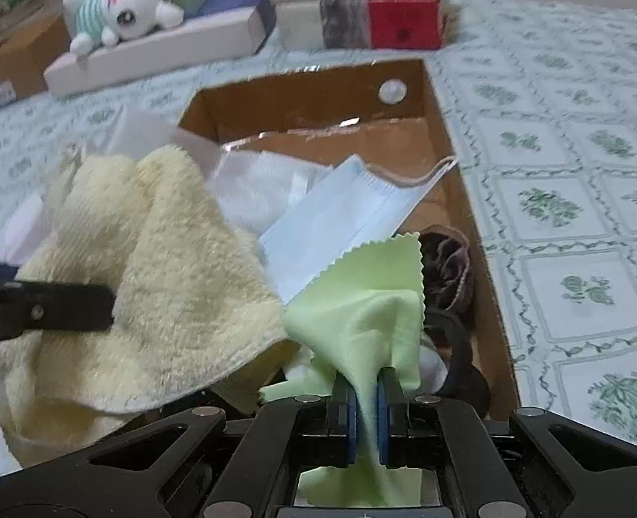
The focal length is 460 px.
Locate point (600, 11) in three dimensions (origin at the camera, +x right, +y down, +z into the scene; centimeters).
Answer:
(48.8, -44.6, 63.8)

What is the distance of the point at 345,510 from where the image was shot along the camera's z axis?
5.7 centimetres

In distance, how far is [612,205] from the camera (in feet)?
1.094

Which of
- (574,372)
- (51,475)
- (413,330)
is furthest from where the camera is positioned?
(574,372)

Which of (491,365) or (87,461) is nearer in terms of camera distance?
(87,461)

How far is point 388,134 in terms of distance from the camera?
0.421 metres

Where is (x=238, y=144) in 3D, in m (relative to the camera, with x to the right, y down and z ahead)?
(-0.079, -0.112, 0.451)

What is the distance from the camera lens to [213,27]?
57.4cm

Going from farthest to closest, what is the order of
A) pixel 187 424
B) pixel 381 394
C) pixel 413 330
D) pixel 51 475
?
pixel 413 330 > pixel 381 394 > pixel 187 424 > pixel 51 475

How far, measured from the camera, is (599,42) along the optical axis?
0.544 meters

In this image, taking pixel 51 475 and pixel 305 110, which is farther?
pixel 305 110

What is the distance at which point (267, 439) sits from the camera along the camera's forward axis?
7.8cm

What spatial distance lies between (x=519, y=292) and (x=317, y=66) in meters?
0.401

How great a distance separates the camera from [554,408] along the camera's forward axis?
234 millimetres

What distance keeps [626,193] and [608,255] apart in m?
0.086

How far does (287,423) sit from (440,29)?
1.877 feet

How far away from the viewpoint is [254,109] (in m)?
0.433

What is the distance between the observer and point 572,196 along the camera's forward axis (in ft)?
1.134

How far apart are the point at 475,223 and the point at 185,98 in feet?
1.428

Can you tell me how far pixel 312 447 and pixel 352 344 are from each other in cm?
3.8

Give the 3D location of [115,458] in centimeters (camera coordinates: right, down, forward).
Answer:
(-3.6, 3.4, 7.1)

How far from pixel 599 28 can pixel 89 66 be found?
791 millimetres

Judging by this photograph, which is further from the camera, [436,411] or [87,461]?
[436,411]
